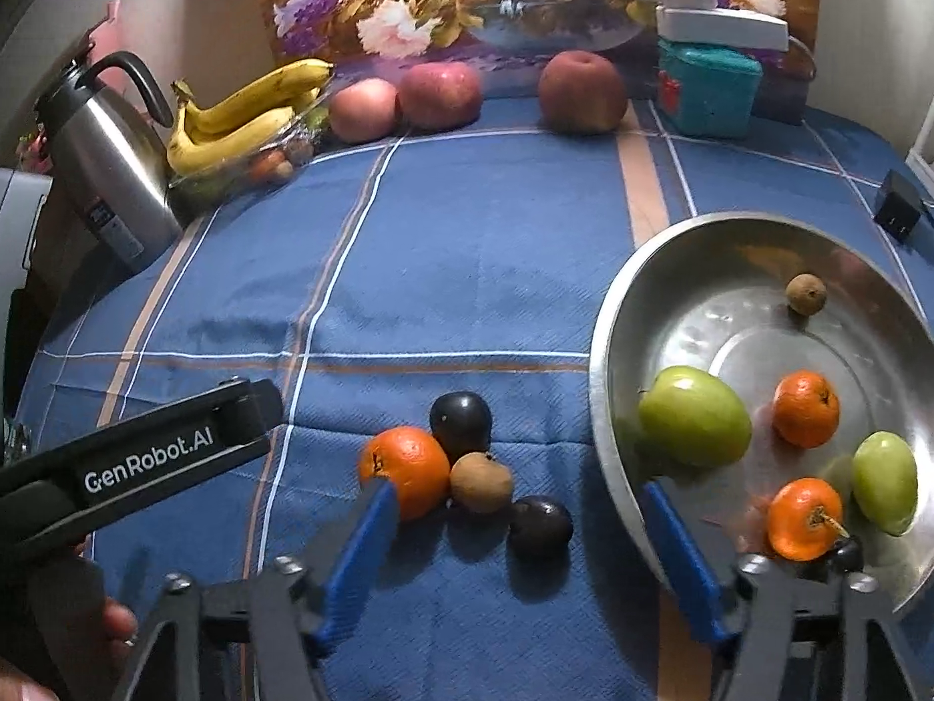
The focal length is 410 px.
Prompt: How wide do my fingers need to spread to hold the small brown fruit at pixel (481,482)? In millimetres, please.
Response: Looks like 25 millimetres.

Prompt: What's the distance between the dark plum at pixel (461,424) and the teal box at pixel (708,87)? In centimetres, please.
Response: roughly 32.7 centimetres

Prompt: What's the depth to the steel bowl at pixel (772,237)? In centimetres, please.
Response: Roughly 20.3 centimetres.

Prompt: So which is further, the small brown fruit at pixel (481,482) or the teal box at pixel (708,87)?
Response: It would be the teal box.

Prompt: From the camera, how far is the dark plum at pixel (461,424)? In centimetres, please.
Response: Roughly 17.2 centimetres.

